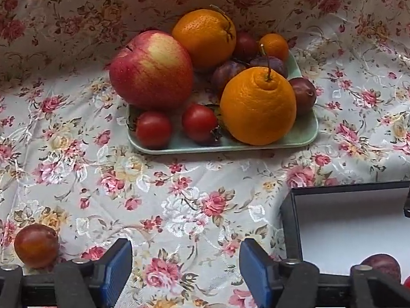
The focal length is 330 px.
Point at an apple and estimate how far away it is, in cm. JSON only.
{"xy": [151, 70], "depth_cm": 26.5}
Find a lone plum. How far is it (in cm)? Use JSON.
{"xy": [36, 246], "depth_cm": 23.3}
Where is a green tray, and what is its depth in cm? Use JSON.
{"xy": [309, 129], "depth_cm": 31.0}
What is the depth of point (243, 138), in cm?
28.4
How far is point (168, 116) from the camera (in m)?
0.317
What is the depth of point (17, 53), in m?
0.339
